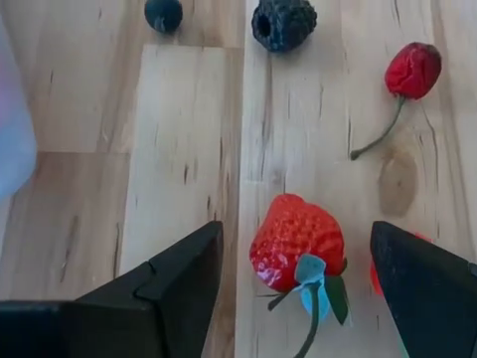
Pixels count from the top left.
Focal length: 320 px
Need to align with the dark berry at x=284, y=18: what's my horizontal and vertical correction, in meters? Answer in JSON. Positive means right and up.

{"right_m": -0.006, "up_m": 0.073}

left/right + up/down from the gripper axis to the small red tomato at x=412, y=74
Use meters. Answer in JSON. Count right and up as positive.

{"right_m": 0.045, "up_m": 0.052}

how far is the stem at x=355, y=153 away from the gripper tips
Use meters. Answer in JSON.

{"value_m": 0.047}

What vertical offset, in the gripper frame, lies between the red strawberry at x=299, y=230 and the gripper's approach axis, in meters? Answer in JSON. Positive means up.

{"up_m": 0.006}

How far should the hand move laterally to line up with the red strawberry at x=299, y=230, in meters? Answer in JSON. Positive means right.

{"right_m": -0.002}

